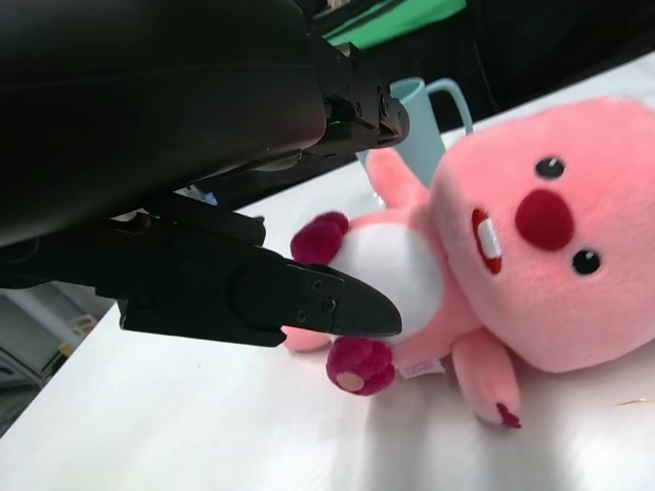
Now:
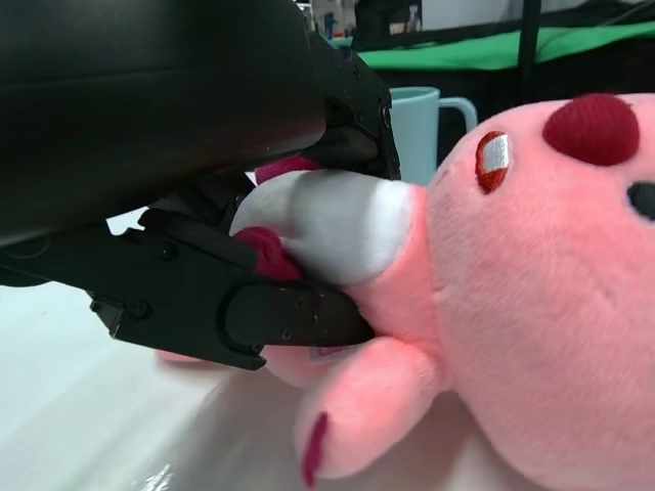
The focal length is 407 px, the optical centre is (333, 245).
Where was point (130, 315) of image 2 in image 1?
on the gripper
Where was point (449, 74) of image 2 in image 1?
[410, 35]
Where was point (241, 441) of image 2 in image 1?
[398, 390]
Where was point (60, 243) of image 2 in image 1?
on the gripper
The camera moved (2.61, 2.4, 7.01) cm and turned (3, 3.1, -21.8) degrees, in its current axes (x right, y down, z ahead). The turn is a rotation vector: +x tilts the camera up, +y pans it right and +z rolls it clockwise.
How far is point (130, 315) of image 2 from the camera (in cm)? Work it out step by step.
Match in image 1: it moves with the camera, so can't triangulate
Estimated depth ≈ 8.2 cm
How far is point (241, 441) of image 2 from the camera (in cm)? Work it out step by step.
Match in image 1: (398, 390)
Lens distortion: small
Corrected for the turn = (398, 390) rotated by (-3, -3.1, 21.8) degrees = (314, 423)
Shift in x = 314 - 241 = 73 px
Pixels from centre = 314 - 333 = -19 px
Depth = (focal length · move right - pixels from centre · move ahead) / shift = (407 · 2.61 - (-19) · 7.01) / 73 = (1062.27 - (-133.19)) / 73 = 1195.46 / 73 = 16.4 cm
